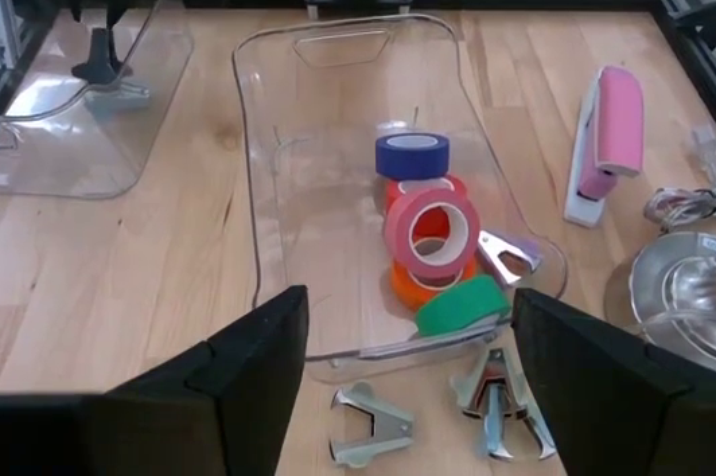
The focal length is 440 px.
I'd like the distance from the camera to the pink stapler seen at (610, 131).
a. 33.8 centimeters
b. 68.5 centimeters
a. 33.8 centimeters
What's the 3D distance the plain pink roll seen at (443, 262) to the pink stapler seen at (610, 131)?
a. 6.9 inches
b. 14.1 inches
a. 6.9 inches
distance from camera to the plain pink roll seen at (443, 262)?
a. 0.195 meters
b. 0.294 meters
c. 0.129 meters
b. 0.294 meters
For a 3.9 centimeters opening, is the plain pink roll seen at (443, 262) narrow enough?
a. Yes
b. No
b. No
